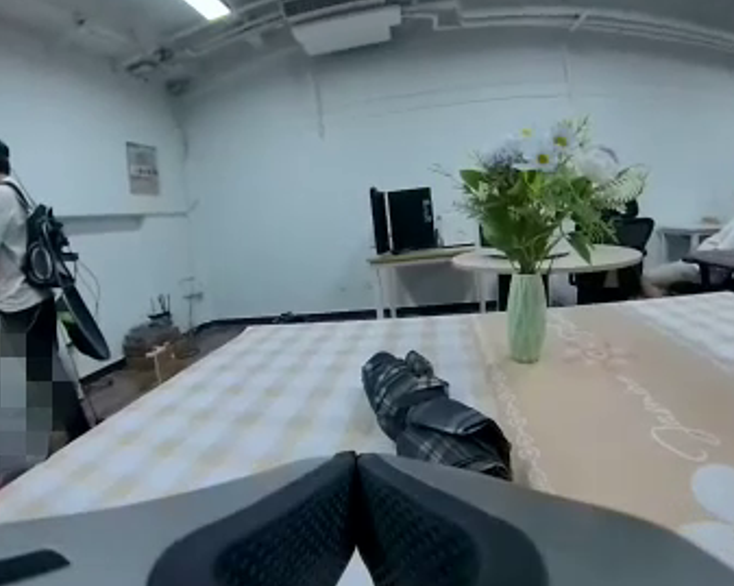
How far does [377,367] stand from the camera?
1.195ft

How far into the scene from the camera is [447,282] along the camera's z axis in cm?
363.5

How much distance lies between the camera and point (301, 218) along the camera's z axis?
3.837 metres

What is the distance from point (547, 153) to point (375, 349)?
0.404 metres

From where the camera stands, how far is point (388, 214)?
107.79 inches

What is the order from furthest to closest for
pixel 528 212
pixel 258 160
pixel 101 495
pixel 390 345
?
pixel 258 160 > pixel 390 345 > pixel 528 212 > pixel 101 495

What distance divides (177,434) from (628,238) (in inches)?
110.17

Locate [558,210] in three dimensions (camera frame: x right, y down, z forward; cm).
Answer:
(20.0, -8.6, 31.3)

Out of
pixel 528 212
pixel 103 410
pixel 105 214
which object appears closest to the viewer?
pixel 528 212

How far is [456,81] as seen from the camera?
325.8 cm

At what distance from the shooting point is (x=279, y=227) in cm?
389.9

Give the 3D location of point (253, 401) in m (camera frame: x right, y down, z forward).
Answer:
(-0.155, 0.151, 0.428)

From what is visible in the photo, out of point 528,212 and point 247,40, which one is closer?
point 528,212

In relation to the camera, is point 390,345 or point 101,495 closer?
point 101,495

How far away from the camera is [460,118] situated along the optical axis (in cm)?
331.8

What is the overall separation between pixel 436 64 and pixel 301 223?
2.440 metres

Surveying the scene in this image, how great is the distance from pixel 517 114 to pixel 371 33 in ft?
6.019

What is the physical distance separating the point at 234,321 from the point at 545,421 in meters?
4.376

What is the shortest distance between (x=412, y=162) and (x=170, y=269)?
324.5 cm

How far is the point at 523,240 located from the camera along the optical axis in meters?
0.398

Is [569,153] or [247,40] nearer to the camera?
[569,153]

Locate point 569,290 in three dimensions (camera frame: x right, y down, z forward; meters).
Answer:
(1.731, -0.015, 2.585)

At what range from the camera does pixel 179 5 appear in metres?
2.291
